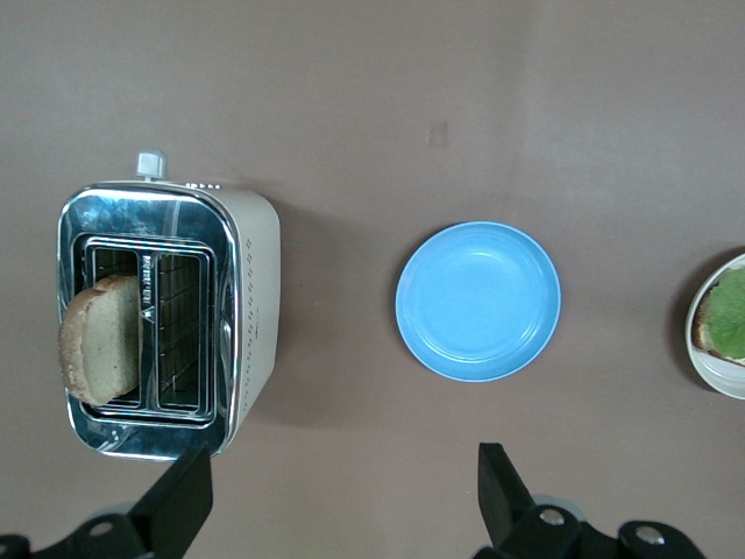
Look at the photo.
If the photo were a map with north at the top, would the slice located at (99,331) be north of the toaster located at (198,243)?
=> No
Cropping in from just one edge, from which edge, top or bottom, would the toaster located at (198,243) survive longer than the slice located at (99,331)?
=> Bottom
